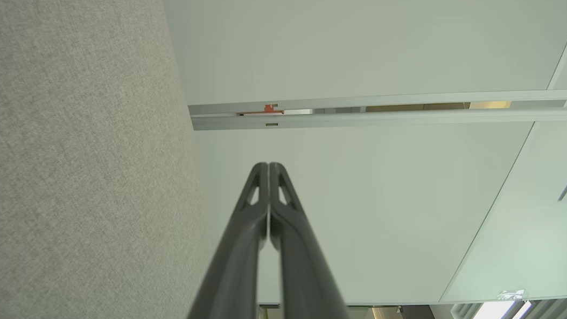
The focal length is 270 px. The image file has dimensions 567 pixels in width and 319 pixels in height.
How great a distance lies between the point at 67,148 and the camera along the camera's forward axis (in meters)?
0.155

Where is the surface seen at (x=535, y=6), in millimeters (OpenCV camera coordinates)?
(577, -349, 609)

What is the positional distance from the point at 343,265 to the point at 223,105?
2.536 ft

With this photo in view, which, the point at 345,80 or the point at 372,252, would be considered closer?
the point at 345,80

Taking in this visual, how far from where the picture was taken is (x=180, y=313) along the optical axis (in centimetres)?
31.7

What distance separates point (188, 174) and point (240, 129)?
39.4 cm

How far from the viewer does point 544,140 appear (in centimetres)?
78.0

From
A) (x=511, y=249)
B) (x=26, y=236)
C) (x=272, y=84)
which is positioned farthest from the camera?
(x=511, y=249)

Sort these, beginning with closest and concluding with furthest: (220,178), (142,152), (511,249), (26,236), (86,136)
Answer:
(26,236), (86,136), (142,152), (220,178), (511,249)

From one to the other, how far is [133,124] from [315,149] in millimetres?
606

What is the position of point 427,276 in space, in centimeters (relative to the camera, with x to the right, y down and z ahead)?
(56.9, 46.1, 107.9)

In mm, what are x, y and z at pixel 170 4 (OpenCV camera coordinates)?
(-264, -368, 587)

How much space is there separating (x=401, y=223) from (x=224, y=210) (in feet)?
2.023

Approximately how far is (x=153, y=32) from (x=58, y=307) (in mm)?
270

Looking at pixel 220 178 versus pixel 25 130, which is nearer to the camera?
pixel 25 130

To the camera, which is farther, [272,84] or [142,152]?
[272,84]

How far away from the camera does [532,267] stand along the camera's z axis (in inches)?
41.15

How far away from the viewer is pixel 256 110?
72.9cm

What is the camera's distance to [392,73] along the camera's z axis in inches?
26.99

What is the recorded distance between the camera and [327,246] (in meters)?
1.001

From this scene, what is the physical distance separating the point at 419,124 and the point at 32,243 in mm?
820

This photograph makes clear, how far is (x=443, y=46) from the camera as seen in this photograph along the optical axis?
652mm

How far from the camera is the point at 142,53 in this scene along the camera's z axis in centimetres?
25.2
